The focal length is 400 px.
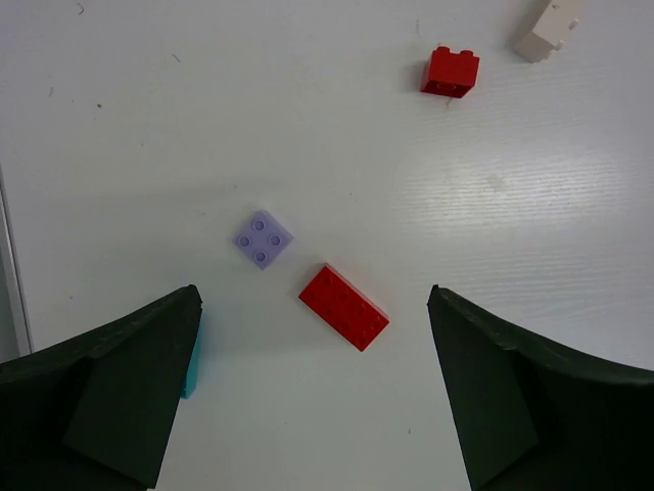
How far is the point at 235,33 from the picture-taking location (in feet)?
0.979

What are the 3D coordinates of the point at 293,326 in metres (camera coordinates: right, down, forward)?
(-0.029, 0.064, 0.318)

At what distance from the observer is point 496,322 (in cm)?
10.4

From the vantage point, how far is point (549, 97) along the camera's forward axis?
291 mm

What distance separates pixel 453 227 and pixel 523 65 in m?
0.128

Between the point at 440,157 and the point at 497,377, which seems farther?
the point at 440,157

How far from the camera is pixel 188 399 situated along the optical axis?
0.328 metres

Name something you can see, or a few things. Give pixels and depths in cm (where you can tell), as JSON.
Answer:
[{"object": "red brick", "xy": [343, 307], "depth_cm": 29.4}, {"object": "light blue brick", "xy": [193, 365]}, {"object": "white brick", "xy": [547, 29], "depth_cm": 26.0}]

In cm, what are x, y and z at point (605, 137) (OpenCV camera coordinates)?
(20.2, -8.0, 29.2)

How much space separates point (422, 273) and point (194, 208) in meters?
0.184

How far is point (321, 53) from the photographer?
0.297 meters

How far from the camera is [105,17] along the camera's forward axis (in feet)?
0.990

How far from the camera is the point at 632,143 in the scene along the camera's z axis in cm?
29.1

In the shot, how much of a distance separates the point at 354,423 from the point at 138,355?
10.17 inches

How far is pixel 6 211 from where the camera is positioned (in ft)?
1.053

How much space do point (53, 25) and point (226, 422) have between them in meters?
0.340

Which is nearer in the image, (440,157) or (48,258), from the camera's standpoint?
(440,157)

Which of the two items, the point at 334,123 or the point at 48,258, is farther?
the point at 48,258
